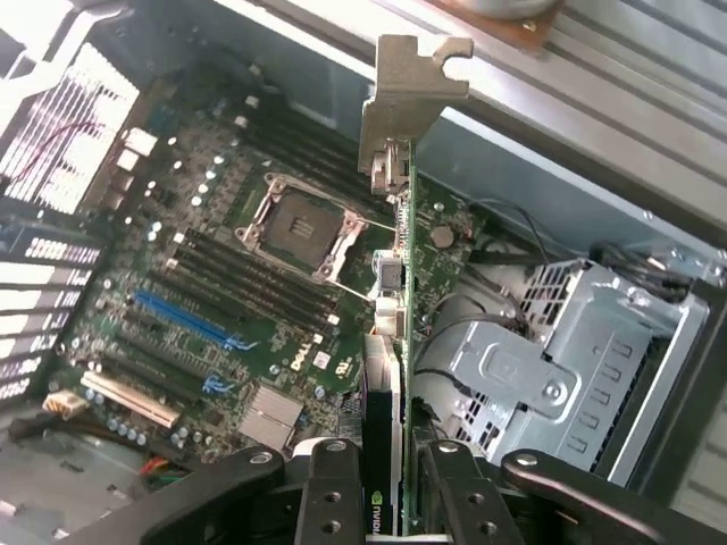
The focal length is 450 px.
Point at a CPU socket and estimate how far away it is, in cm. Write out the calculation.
Pixel: (303, 229)
Edges: (258, 207), (345, 250)
Size in pixels = sqrt((345 - 258)**2 + (250 - 207)**2) = 97 px
Actual size ~ 8.7 cm
Depth = focal length * actual size / size in pixels = 450 * 8.7 / 97 = 40.4 cm
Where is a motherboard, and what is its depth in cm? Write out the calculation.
Pixel: (212, 343)
Edges: (178, 449), (302, 115)
Size in pixels = sqrt((302 - 178)**2 + (449 - 115)**2) = 356 px
Actual size ~ 31.0 cm
Depth = focal length * actual size / size in pixels = 450 * 31.0 / 356 = 39.2 cm
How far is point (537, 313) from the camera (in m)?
0.364
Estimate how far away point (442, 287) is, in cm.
40.1
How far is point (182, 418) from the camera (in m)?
0.388
